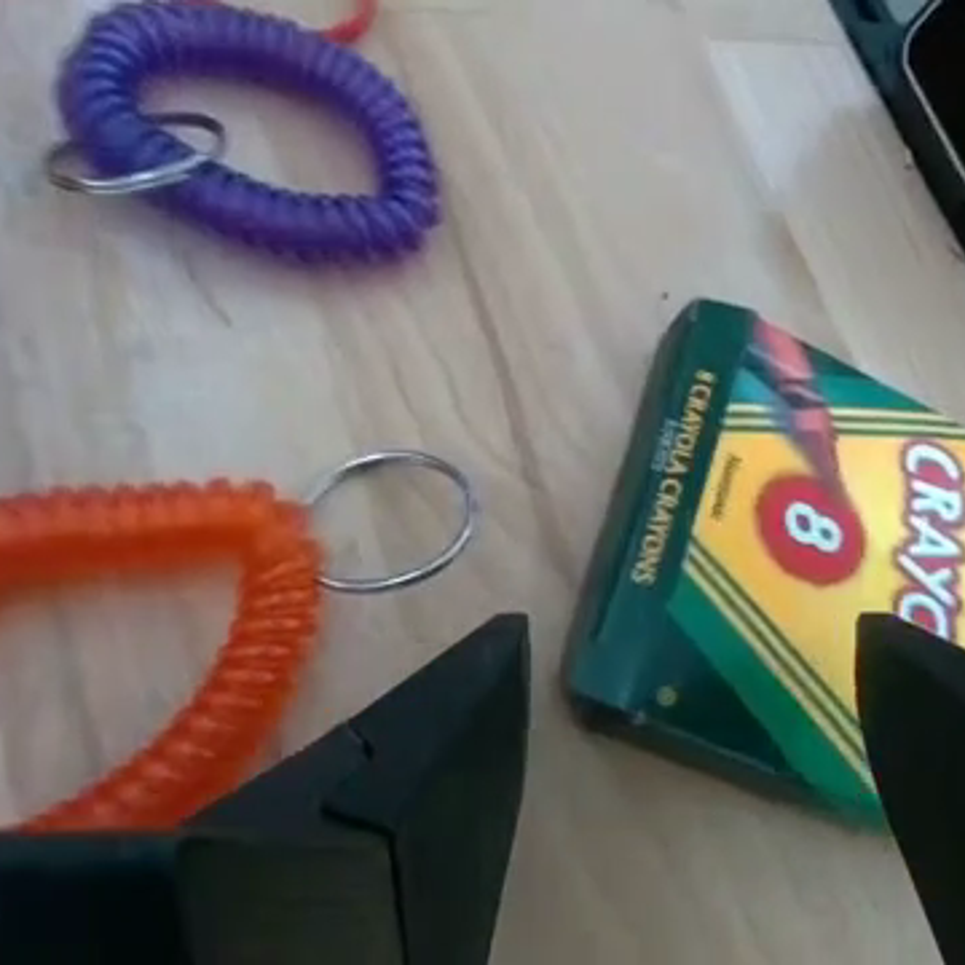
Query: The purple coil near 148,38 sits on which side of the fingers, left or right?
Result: left
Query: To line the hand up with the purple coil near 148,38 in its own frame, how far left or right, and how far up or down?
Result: left: 7.9 centimetres, then up: 7.5 centimetres
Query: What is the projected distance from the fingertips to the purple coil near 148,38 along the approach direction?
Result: 4.8 centimetres
